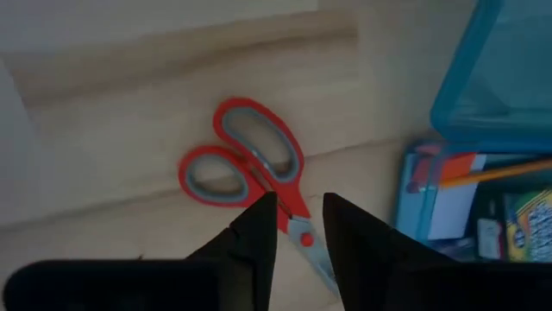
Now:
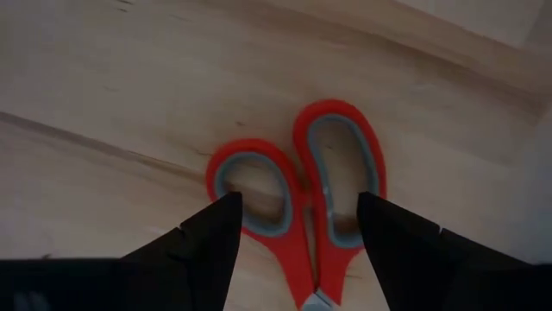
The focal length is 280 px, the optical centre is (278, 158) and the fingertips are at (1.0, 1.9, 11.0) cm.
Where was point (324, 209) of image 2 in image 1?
[261, 165]
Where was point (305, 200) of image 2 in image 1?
[249, 166]
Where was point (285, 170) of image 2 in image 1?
[225, 156]
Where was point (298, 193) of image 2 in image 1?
[241, 164]
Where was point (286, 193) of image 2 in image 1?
[234, 169]
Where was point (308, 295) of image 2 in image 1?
[287, 222]
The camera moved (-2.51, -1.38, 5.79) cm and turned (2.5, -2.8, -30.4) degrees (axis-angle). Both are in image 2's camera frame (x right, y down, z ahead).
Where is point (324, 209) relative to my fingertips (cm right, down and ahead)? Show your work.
Match in image 1: (261, 165)
Lens distortion: small
Without the rotation = (261, 165) rotated by (-2.5, 2.8, 30.4) degrees = (270, 171)
Shift in x = 270 - 324 = -54 px
Pixels from centre = 270 - 278 = -8 px
Depth = (focal length * move right - pixels from centre * move ahead) / shift = (280 * (-2.51) - (-8) * 5.79) / (-54) = (-702.8 - (-46.32)) / (-54) = -656.48 / (-54) = 12.2 cm
Right of the camera = (x - centre x) * depth / focal length = (324 - 278) * 12.2 / 280 = 2.0 cm
Down from the camera = (y - centre y) * depth / focal length = (209 - 158) * 12.2 / 280 = 2.2 cm
Offset = (right, down, depth) - fingertips = (2.0, 2.2, 12.2) - (1.0, 1.9, 11.0) = (1.0, 0.3, 1.2) cm
If I closed now, would that point be between the fingertips? maybe
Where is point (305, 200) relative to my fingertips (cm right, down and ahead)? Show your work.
Match in image 1: (249, 166)
Lens distortion: small
Without the rotation = (249, 166) rotated by (-2.5, 2.8, 30.4) degrees = (259, 165)
Shift in x = 259 - 305 = -46 px
Pixels from centre = 259 - 278 = -19 px
Depth = (focal length * move right - pixels from centre * move ahead) / shift = (280 * (-2.51) - (-19) * 5.79) / (-46) = (-702.8 - (-110.01)) / (-46) = -592.79 / (-46) = 12.9 cm
Right of the camera = (x - centre x) * depth / focal length = (305 - 278) * 12.9 / 280 = 1.2 cm
Down from the camera = (y - centre y) * depth / focal length = (200 - 158) * 12.9 / 280 = 1.9 cm
Offset = (right, down, depth) - fingertips = (1.2, 1.9, 12.9) - (1.0, 1.9, 11.0) = (0.2, 0.0, 1.9) cm
If I closed now, would that point be between the fingertips? no
